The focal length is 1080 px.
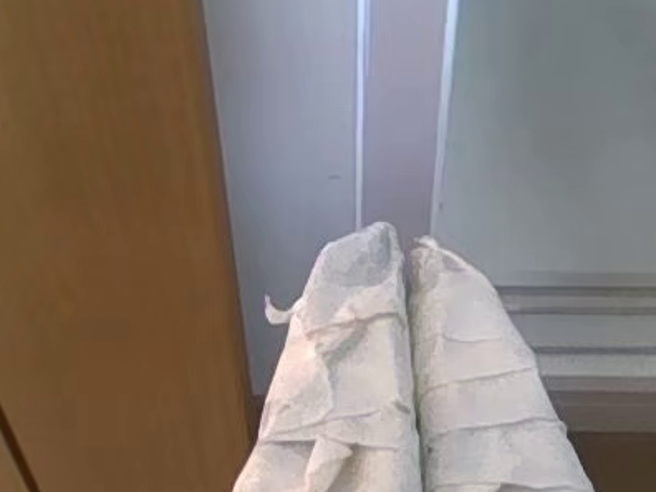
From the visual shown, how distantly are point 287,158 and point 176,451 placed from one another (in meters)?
0.21

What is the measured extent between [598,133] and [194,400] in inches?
22.95

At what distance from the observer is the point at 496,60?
1169 millimetres

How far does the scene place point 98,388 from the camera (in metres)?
0.67

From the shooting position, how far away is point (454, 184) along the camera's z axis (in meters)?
1.04

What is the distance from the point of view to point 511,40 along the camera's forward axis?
1.19 metres

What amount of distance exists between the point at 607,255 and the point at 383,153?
14.45 inches

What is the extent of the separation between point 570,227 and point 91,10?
2.128 ft

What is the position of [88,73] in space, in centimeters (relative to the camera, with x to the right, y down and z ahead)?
(-10.7, -7.6, 48.7)

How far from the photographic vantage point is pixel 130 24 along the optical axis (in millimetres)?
467

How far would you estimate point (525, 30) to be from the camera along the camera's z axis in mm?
1199

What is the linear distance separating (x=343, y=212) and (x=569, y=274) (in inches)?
13.12

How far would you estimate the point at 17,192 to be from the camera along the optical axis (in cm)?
54.1

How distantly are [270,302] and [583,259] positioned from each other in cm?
34.5

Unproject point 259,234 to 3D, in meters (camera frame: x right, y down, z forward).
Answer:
(-0.047, -0.007, 0.750)

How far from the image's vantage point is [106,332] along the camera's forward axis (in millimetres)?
629

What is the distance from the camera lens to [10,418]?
698mm

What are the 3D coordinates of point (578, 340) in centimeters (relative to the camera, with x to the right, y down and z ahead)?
(21.7, 8.3, 93.6)
